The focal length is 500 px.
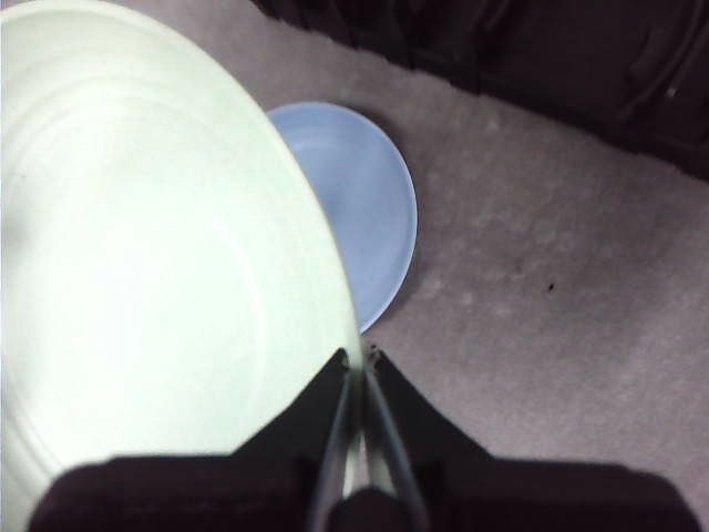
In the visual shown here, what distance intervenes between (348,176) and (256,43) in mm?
163

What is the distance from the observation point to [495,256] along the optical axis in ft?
1.152

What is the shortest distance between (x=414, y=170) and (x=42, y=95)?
25.9 cm

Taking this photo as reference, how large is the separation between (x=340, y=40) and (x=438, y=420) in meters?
0.388

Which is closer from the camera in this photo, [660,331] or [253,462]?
[253,462]

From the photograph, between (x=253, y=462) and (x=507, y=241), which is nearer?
(x=253, y=462)

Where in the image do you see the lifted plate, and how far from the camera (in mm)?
(156, 255), 177 mm

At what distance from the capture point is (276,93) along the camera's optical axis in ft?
1.440

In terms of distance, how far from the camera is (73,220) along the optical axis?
186 millimetres

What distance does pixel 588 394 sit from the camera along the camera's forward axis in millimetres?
318

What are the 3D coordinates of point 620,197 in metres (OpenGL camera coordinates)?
(0.166, 0.043, -0.324)

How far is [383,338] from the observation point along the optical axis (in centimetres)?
37.6

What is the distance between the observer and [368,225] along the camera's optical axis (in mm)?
389

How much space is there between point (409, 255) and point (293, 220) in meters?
0.209

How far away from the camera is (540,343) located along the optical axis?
333 mm

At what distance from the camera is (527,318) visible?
0.337 metres

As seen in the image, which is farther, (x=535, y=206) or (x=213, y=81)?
(x=535, y=206)

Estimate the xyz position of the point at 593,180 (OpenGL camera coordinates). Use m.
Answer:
(0.152, 0.056, -0.332)
